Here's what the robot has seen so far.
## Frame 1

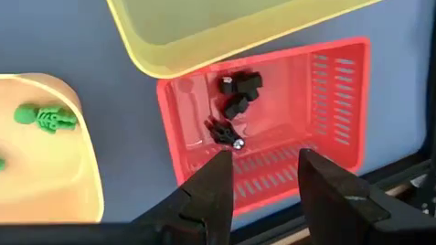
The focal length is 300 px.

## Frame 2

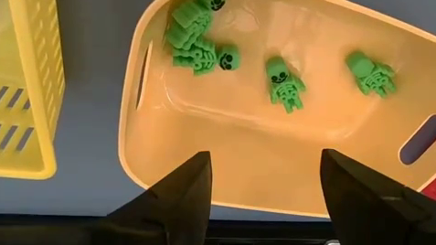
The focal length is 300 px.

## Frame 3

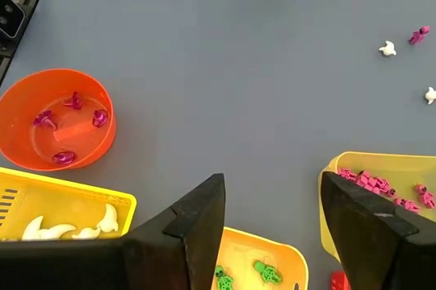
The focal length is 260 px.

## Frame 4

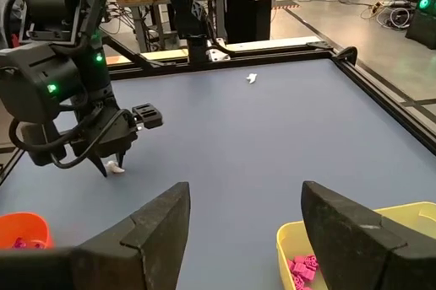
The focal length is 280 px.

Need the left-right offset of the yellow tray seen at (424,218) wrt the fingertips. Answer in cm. right 22
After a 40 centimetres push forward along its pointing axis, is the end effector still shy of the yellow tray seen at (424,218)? Nope.
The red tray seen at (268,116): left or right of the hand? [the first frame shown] right
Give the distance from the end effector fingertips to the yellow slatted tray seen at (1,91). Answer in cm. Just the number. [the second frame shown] 14
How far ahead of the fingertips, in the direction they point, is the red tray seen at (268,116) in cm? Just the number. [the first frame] 15
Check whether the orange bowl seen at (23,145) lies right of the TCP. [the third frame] Nope.
